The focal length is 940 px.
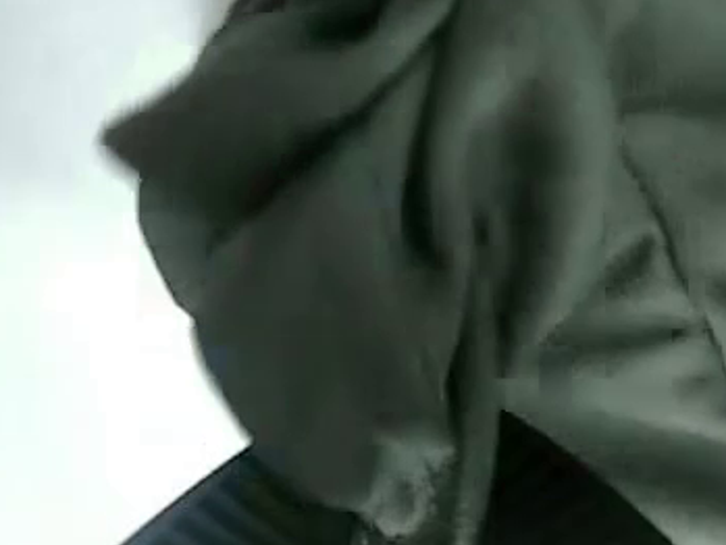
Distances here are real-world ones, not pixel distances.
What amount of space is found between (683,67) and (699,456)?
0.192 ft

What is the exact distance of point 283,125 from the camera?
0.118 m

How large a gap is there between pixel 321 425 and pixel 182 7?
2.15 inches

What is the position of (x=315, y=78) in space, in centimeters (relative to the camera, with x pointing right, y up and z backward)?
(-0.6, 2.3, -11.5)

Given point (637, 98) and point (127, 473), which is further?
point (127, 473)

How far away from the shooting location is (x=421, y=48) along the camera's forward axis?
0.115 m

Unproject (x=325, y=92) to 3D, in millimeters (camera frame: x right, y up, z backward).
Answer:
(-4, 22, -115)

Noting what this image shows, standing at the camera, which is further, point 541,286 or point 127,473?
point 127,473

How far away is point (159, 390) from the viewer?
0.157m

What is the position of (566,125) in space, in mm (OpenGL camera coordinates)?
(26, 18, -116)

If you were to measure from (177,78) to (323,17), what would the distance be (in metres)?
0.023

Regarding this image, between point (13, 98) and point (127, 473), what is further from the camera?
point (127, 473)

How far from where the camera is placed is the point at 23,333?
0.157 m

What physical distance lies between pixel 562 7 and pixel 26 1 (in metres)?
0.067

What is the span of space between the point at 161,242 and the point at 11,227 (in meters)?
0.027

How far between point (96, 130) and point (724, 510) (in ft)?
0.347

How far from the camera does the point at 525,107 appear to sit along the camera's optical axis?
11.6 centimetres

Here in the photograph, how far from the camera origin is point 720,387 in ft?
0.426

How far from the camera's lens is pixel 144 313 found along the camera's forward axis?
0.488ft

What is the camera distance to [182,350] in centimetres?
15.1

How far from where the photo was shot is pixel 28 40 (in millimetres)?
127
